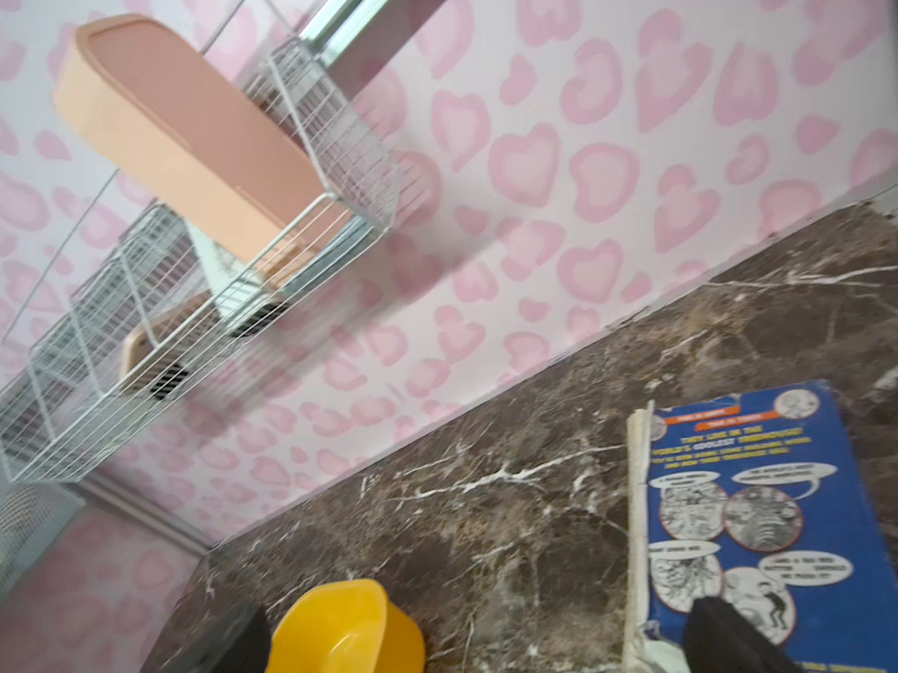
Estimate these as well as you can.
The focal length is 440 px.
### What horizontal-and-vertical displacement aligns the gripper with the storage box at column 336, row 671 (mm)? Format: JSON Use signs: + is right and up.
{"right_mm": -130, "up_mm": -340}

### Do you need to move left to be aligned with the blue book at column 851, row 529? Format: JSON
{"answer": false}

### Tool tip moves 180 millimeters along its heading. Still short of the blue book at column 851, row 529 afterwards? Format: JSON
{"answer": false}

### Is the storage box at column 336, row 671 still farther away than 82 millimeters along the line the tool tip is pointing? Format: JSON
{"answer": true}

